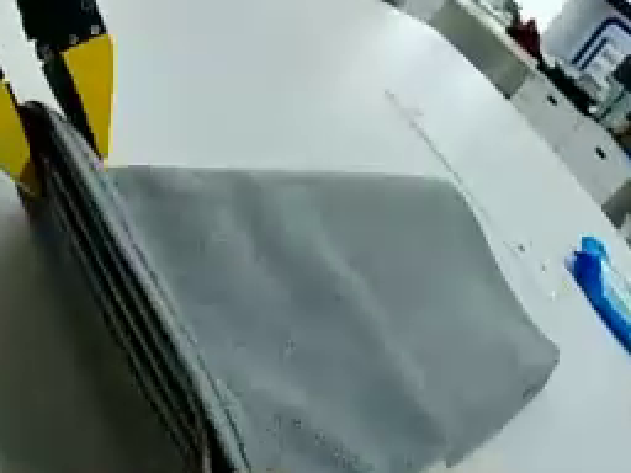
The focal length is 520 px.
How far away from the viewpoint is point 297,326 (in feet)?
0.780

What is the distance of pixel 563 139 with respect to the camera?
98.22 inches

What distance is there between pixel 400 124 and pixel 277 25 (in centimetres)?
17.2

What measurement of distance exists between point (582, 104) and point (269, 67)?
2724 millimetres

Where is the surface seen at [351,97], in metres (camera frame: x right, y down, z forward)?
(0.038, -0.136, 0.500)

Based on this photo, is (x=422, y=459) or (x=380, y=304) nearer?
(x=422, y=459)

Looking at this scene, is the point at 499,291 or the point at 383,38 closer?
the point at 499,291

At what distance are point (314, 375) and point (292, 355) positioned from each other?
13mm

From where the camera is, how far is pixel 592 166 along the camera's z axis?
2390mm

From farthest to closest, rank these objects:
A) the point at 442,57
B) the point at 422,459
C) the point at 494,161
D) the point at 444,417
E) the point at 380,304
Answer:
1. the point at 442,57
2. the point at 494,161
3. the point at 380,304
4. the point at 444,417
5. the point at 422,459

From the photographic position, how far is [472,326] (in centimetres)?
32.6

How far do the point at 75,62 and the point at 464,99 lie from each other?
739 millimetres

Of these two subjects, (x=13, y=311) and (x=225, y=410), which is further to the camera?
(x=13, y=311)

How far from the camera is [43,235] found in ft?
0.643

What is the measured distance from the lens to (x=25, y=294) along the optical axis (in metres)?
0.173

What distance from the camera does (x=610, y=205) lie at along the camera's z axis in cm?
238.3

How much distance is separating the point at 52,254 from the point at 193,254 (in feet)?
0.211

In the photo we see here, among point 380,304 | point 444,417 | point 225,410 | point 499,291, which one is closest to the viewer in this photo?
point 225,410

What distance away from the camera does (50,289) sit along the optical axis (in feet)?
0.597

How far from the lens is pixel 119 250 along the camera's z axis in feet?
0.490

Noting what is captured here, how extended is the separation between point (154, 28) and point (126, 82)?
0.102m

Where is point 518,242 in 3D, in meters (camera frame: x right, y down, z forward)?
(0.207, 0.005, 0.500)

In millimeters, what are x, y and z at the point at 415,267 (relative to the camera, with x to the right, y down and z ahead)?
(64, 19, 329)
